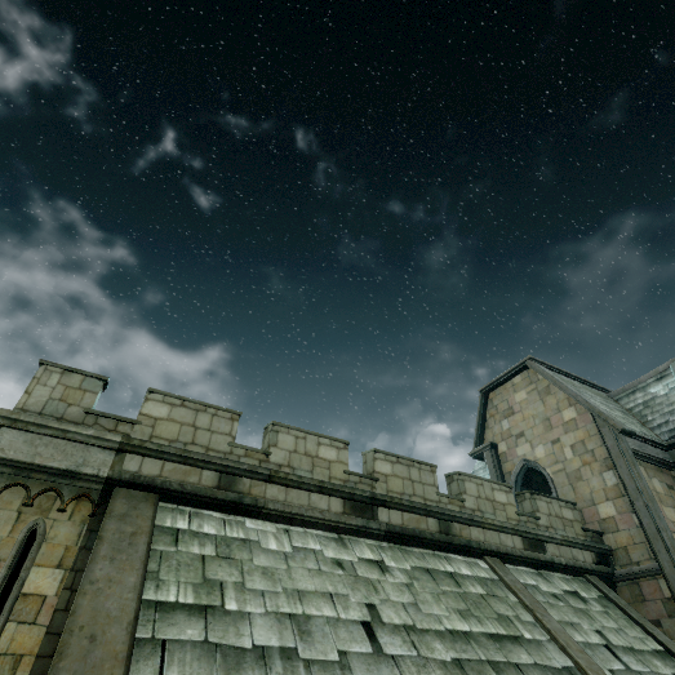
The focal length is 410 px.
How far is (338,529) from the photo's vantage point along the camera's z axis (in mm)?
9897

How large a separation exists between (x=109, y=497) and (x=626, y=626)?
43.0 feet

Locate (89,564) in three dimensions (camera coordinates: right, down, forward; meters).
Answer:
(-3.65, 3.35, 6.22)

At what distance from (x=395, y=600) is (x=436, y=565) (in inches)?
88.2

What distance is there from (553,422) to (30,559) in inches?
683

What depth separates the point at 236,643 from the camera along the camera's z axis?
6.12 metres

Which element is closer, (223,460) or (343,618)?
(343,618)

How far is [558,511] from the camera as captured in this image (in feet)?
45.3

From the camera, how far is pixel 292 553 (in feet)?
28.0

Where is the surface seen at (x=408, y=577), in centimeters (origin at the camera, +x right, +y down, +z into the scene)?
(156, 529, 932)

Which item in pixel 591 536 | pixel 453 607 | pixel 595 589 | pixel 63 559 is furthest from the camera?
pixel 591 536

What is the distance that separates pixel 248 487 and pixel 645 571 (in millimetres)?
12375

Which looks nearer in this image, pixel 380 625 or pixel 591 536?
pixel 380 625

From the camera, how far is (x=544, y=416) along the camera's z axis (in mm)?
17703

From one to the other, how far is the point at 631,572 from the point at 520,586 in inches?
201

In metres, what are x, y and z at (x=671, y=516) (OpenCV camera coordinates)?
(10.84, 5.83, 13.67)

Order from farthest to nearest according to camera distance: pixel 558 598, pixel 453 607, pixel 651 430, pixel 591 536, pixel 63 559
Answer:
pixel 651 430 > pixel 591 536 > pixel 558 598 > pixel 453 607 > pixel 63 559

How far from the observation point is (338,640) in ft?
22.6

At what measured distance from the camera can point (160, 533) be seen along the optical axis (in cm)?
758

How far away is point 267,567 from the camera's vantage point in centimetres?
785

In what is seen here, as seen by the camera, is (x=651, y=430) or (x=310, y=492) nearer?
(x=310, y=492)

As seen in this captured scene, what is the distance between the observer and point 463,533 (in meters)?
11.4

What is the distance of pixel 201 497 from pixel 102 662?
3.72 metres
